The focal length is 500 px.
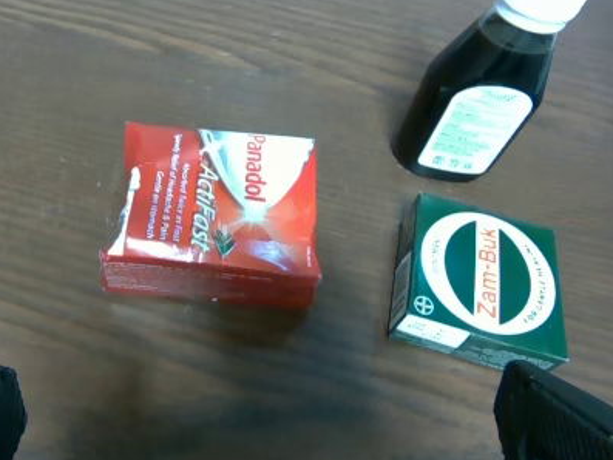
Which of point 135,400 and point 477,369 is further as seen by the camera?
point 477,369

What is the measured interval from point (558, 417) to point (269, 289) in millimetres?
129

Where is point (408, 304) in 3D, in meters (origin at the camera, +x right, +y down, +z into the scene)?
(0.038, 0.029, 0.201)

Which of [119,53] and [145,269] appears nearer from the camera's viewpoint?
[145,269]

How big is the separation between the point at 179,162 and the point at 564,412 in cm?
16.1

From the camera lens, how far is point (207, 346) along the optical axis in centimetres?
20.0

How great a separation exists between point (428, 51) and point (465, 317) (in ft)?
0.65

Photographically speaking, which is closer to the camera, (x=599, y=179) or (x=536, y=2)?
(x=536, y=2)

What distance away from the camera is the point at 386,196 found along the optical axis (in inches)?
10.17

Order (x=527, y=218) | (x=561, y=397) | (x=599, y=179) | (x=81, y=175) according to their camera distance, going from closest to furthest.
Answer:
(x=561, y=397) → (x=81, y=175) → (x=527, y=218) → (x=599, y=179)

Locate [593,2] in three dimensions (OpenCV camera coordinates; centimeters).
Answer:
(21.5, -17.3, 39.8)

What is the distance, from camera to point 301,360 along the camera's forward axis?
0.20m

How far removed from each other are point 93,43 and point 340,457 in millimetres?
253

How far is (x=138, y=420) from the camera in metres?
0.18

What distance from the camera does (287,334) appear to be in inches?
8.26

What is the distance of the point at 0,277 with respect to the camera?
0.643 ft

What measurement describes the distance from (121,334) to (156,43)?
0.589 feet

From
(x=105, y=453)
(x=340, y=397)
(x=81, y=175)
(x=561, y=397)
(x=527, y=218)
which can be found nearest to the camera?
(x=561, y=397)

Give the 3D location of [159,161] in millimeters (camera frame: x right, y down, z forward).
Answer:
(-60, -28, 200)

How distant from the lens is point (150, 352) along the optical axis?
0.635 feet

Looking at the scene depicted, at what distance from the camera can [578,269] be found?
258 mm

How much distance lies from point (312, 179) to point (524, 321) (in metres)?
0.10

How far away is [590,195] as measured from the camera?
0.29 metres
